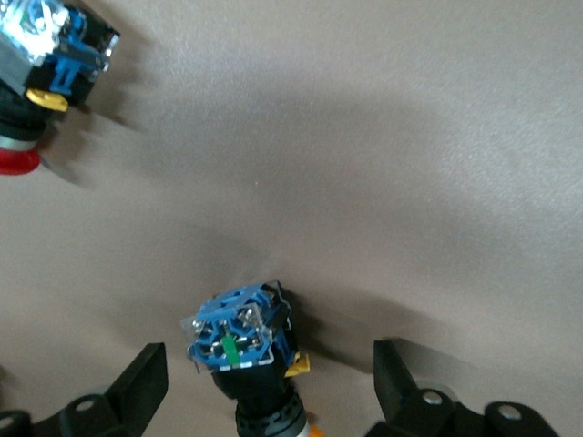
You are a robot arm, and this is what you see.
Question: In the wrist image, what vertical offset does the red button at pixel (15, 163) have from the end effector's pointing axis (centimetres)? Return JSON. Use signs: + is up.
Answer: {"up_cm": 8.5}

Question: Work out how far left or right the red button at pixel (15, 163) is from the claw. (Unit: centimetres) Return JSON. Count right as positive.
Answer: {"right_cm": -11.0}

